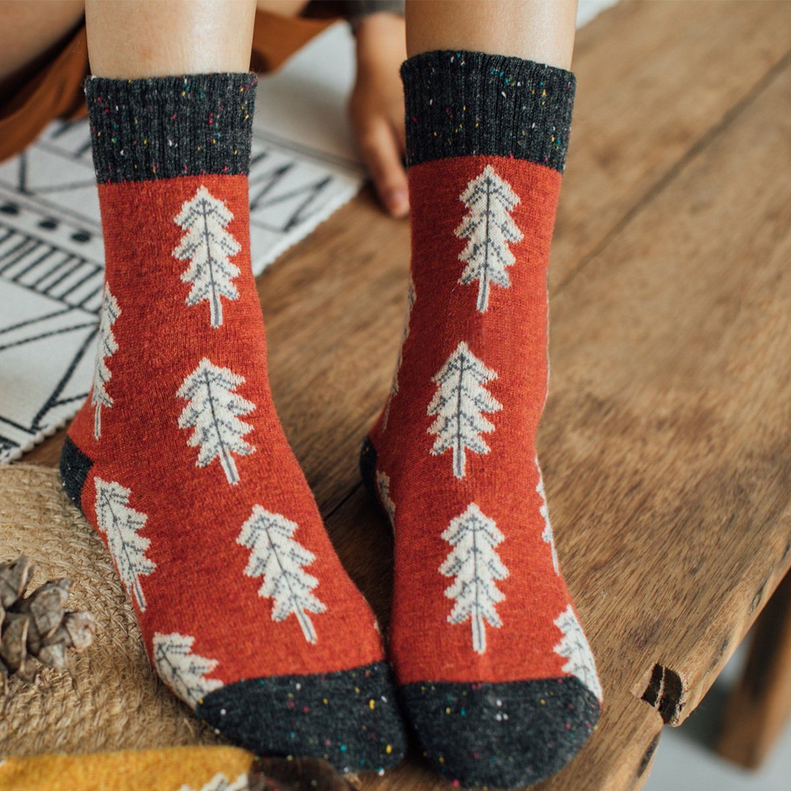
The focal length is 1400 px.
(1) How far apart, point to point, are the dark gray sock cuff @ (486, 107) and the dark gray sock toe @ (314, 717)? A rough figure will do. Tell me briefly.
Solution: Close to 30 centimetres.
(2) whats closer to the camera the dark gray sock cuff @ (486, 107) or the dark gray sock toe @ (314, 717)
Tell me briefly.
Solution: The dark gray sock toe, I think.
(3) What would the dark gray sock toe @ (314, 717) measure tip to tip? A rough figure will do. Tell me briefly.
Solution: It measures roughly 8 centimetres.
